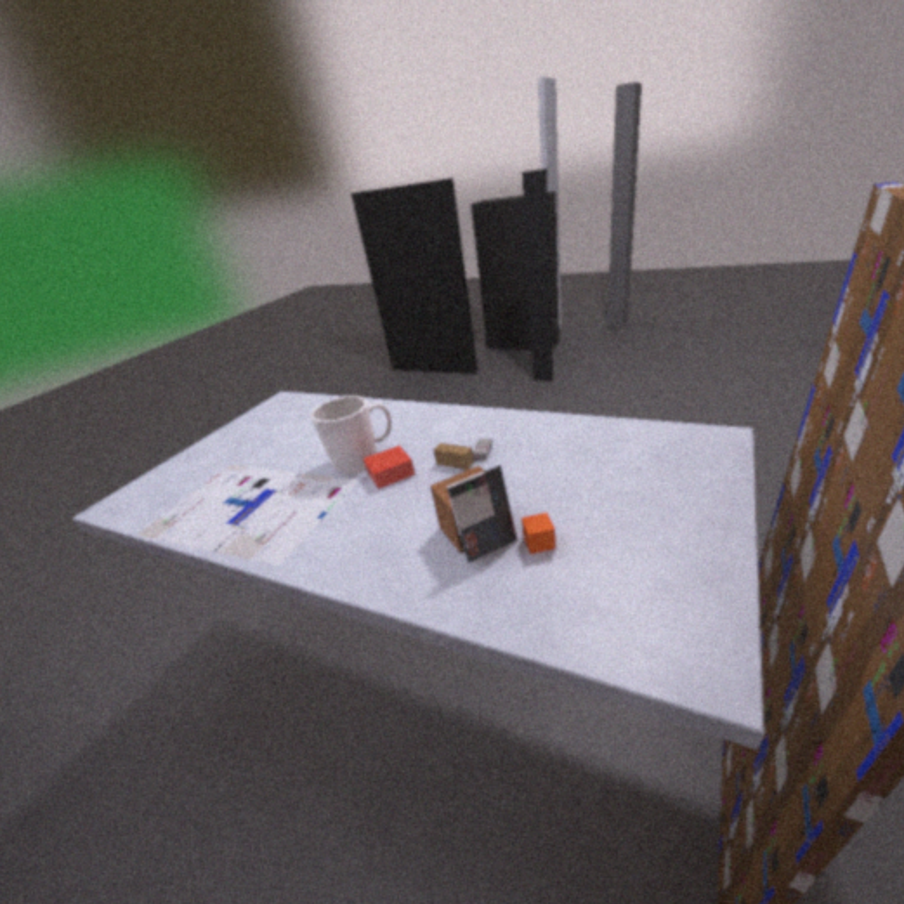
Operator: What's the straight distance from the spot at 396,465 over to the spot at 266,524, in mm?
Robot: 222 mm
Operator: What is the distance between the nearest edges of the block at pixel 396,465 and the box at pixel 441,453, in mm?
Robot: 40 mm
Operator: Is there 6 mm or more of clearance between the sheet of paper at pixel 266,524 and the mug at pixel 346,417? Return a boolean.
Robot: True
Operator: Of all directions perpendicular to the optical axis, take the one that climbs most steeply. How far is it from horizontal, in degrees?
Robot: 60 degrees
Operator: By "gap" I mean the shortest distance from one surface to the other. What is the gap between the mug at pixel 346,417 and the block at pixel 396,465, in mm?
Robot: 10 mm
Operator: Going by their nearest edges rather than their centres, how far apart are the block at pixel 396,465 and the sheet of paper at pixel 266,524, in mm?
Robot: 19 mm
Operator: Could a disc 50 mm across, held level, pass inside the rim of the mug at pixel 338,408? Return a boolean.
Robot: True
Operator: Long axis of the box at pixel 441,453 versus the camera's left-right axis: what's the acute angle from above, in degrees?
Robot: 30 degrees
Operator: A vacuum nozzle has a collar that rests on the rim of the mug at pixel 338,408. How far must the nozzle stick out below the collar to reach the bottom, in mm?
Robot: 101 mm
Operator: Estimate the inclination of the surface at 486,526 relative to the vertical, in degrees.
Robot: 13 degrees
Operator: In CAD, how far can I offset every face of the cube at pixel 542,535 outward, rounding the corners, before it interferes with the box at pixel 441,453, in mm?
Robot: 193 mm
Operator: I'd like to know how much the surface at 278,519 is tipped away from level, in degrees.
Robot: 0 degrees
